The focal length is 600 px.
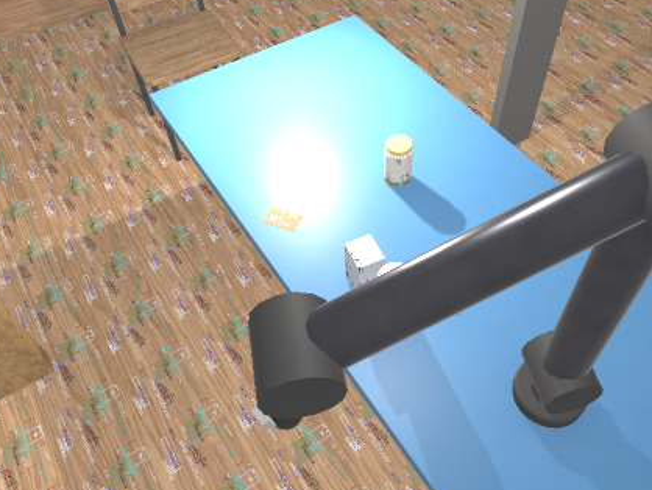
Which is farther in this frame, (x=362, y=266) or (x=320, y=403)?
(x=362, y=266)

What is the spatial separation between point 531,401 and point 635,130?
625mm

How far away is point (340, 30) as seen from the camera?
6.438 ft

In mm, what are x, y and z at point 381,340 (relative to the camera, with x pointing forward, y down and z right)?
(695, 111, 64)

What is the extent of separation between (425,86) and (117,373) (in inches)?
58.65

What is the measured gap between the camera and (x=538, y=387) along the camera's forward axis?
3.493 ft

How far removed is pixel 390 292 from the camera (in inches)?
27.08

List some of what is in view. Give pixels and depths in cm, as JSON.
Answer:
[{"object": "card", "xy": [283, 219], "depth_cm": 147.9}, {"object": "box", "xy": [362, 259], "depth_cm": 125.0}, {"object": "jar", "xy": [398, 159], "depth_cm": 144.7}]

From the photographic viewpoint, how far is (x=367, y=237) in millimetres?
1285

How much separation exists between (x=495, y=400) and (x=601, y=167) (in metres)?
0.631

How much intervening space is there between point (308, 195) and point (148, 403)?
1107mm

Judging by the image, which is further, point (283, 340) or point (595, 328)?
point (595, 328)

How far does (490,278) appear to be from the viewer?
0.670 m

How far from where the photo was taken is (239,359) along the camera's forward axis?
7.393 ft

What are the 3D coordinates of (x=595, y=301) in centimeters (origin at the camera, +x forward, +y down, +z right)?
(84.4, 8.1, 38.4)

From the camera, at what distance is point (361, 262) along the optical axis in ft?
4.085

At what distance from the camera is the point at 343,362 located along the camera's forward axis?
27.80 inches
